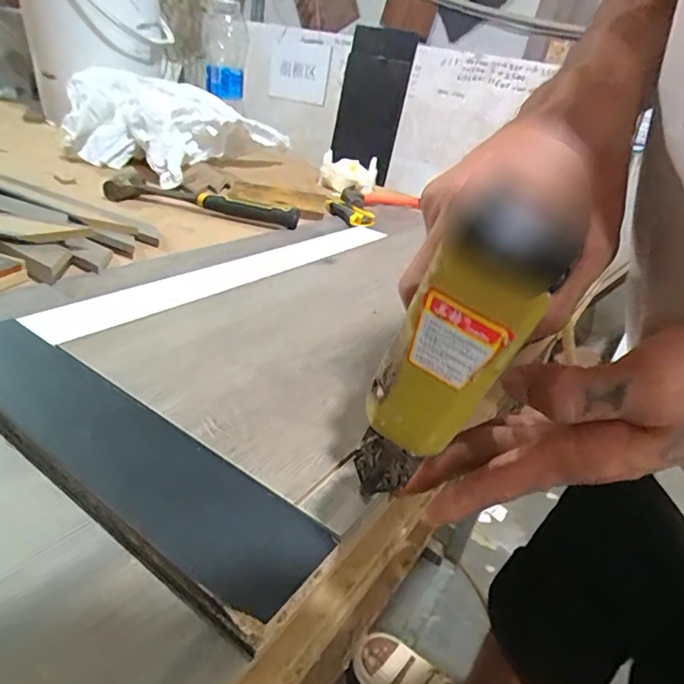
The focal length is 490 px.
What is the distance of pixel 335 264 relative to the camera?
21.25 inches

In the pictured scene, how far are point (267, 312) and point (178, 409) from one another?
148 mm

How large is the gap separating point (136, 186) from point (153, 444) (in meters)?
0.591

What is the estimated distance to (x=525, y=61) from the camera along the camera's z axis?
2.124m

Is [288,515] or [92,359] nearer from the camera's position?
[288,515]

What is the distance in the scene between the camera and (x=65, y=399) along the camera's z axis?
0.291 m

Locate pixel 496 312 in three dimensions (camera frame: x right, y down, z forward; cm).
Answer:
(4.9, -0.9, 15.7)

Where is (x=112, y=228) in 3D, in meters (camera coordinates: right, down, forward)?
(-0.269, -0.134, 0.573)

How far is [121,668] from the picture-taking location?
178 millimetres

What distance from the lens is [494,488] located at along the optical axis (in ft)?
0.695

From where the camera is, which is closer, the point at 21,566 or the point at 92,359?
the point at 21,566

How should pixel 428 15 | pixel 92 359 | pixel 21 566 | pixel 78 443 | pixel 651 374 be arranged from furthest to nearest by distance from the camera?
pixel 428 15
pixel 92 359
pixel 78 443
pixel 21 566
pixel 651 374

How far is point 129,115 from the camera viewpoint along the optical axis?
93.7 centimetres

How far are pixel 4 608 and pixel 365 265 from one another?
434 mm

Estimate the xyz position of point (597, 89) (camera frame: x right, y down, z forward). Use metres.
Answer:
(0.110, -0.109, 0.212)

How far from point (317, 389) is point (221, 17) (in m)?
1.010

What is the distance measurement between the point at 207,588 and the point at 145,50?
50.42 inches

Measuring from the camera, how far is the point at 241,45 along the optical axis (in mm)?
1046

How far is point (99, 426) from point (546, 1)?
8.208 ft

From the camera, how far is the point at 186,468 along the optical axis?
0.252m

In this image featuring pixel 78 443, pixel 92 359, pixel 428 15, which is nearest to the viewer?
pixel 78 443

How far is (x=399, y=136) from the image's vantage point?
2.493 metres
